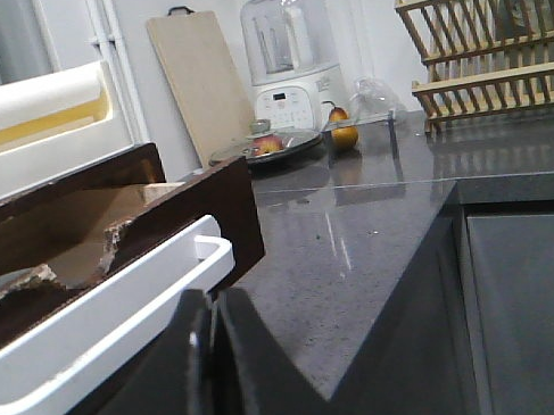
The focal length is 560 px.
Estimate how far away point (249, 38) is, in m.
1.410
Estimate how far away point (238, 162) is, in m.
0.390
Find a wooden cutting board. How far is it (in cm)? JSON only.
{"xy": [192, 50], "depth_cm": 138.3}
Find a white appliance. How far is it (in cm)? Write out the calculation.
Location: (286, 26)
Edges: (250, 71), (334, 51)
Size in the image = sqrt((334 - 250)^2 + (71 - 51)^2) = 86 px
True size: about 21.1 cm
Depth = focal length * true size / size in the image = 560 * 21.1 / 86 = 137.4 cm
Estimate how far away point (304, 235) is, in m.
0.743
